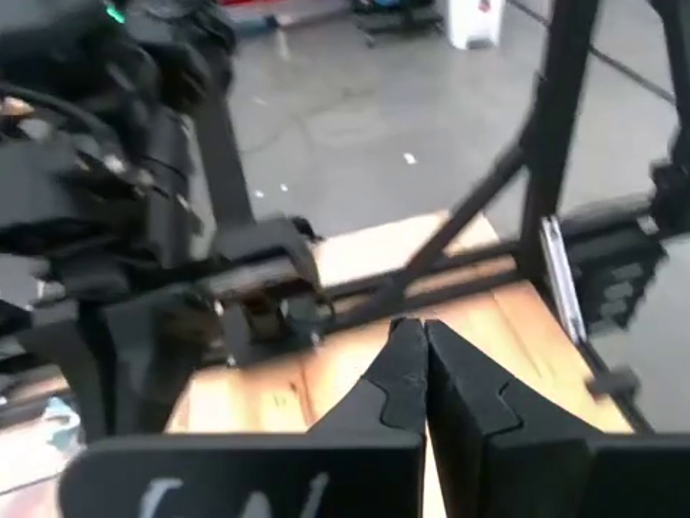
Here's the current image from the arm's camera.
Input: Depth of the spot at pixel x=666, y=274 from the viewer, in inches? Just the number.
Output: 65.3
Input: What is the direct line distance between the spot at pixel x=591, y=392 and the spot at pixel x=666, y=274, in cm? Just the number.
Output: 149.2
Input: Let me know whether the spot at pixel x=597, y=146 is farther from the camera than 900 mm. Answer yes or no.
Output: yes
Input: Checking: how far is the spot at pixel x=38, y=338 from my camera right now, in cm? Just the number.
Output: 21.3
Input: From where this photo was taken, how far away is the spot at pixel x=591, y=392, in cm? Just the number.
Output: 50.4
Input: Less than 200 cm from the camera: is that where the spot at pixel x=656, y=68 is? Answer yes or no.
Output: no
